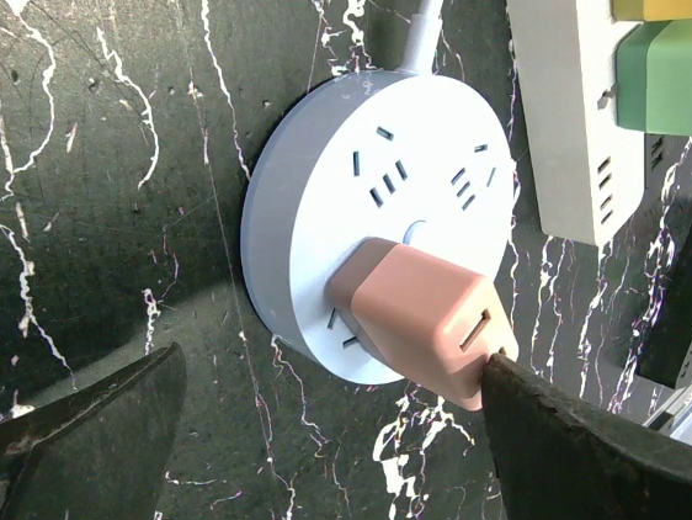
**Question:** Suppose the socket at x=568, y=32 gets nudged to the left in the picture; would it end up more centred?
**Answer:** Yes.

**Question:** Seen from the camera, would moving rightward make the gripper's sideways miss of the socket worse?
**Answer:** No.

